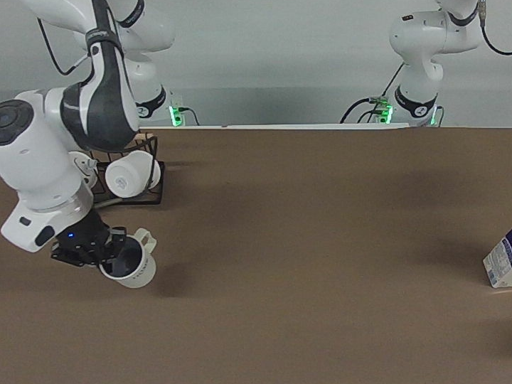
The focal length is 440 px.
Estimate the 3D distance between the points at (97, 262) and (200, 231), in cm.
29.2
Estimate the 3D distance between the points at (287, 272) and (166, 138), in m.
0.53
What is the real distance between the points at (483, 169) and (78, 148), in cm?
98.3
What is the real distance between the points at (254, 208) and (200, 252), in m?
0.18
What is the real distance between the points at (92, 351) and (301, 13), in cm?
135.0
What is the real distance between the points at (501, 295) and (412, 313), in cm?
20.5
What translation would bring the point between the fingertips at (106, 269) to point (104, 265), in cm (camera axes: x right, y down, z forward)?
0.7, -1.0, -2.8
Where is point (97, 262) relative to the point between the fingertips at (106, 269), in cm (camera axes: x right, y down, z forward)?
-0.1, -1.7, -3.5
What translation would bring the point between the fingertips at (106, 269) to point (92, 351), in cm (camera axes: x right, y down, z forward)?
-4.7, 17.0, 4.7
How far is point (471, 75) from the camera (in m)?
1.90
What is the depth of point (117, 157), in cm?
95.8
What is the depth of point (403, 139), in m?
1.23
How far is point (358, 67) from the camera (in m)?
1.84
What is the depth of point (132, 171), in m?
0.94
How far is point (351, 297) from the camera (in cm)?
94.6
